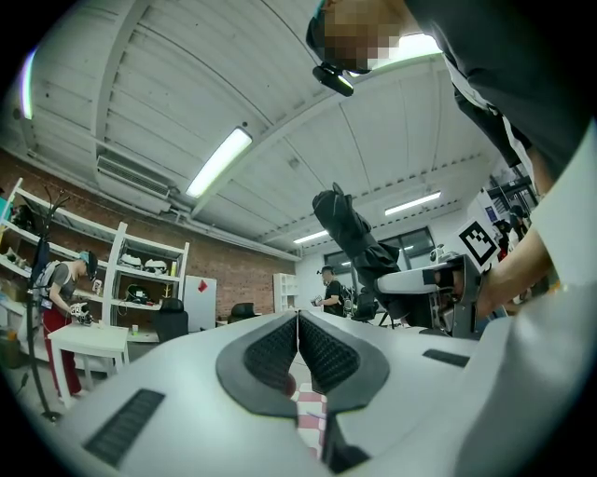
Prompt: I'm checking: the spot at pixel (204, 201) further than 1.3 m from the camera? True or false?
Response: true

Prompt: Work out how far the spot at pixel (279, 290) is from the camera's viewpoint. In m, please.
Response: The depth of the spot at pixel (279, 290) is 4.02 m.

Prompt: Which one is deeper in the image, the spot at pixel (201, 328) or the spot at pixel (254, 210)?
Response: Checking the spot at pixel (254, 210) against the spot at pixel (201, 328), the farther from the camera turns out to be the spot at pixel (254, 210).

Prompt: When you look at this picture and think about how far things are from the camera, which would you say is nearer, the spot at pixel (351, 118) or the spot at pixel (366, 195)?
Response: Between the spot at pixel (351, 118) and the spot at pixel (366, 195), the one more in the foreground is the spot at pixel (351, 118).

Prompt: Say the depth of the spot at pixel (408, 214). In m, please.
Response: The camera sees the spot at pixel (408, 214) at a depth of 3.49 m.

